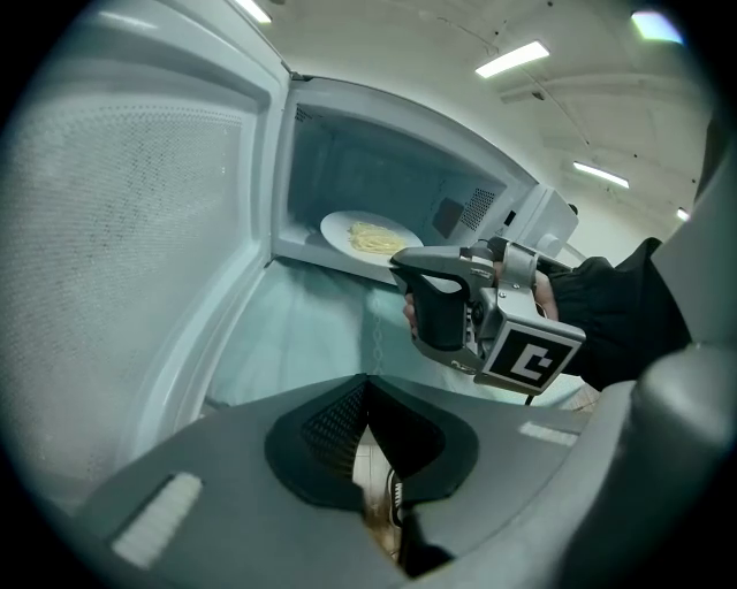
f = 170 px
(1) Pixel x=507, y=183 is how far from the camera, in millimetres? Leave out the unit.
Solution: 171
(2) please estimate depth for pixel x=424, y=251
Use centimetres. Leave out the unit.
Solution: 18.1
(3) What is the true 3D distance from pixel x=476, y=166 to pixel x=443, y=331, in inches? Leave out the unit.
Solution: 8.0
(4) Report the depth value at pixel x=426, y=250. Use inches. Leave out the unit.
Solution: 7.1
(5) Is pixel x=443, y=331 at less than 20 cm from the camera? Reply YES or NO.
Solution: YES
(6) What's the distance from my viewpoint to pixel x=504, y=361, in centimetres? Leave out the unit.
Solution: 10.1
